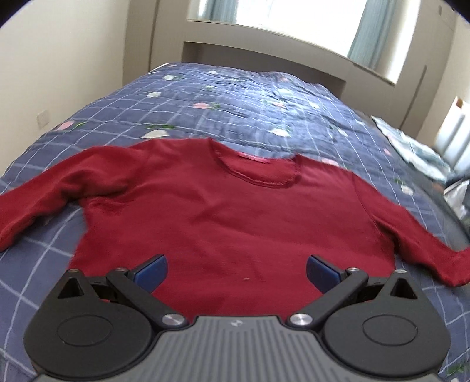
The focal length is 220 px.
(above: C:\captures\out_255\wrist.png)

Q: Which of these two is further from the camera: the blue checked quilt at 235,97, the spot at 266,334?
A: the blue checked quilt at 235,97
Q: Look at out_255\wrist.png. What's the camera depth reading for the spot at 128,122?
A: 40.8 cm
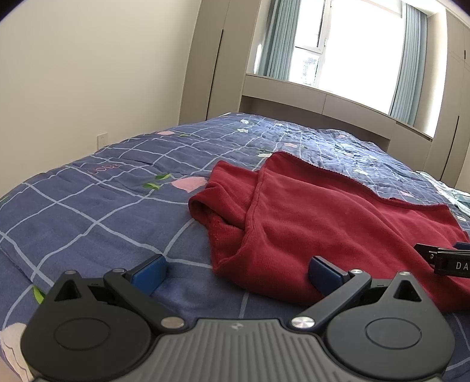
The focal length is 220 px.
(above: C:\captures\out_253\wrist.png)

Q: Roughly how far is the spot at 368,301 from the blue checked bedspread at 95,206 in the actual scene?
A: 22.5 cm
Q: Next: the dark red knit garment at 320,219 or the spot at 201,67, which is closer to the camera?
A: the dark red knit garment at 320,219
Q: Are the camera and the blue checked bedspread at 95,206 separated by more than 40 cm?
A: no
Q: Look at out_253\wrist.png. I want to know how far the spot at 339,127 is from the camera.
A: 179.4 cm
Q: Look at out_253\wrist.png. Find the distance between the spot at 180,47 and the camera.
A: 156.3 cm
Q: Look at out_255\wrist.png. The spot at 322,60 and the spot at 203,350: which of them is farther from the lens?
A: the spot at 322,60
